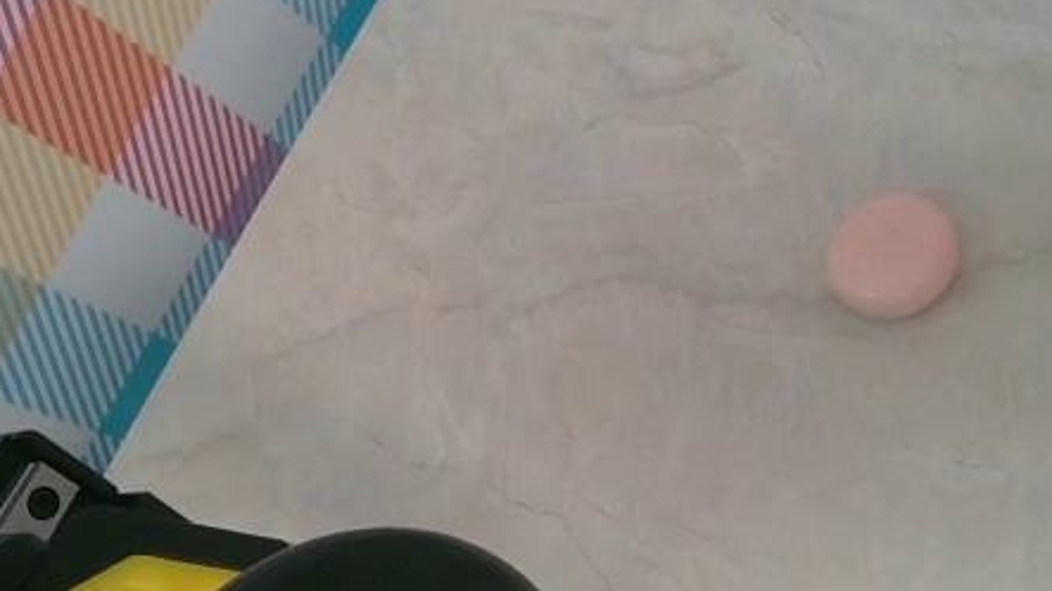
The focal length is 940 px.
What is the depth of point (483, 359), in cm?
48.4
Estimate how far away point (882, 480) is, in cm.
34.8
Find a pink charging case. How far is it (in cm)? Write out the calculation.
Location: (898, 257)
Edges: (827, 257), (960, 257)
Size in pixels = 960 - 827 = 133 px
Real size ~ 4.9 cm
Depth = focal length * real size / size in pixels = 940 * 4.9 / 133 = 34.6 cm
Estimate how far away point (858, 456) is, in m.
0.356
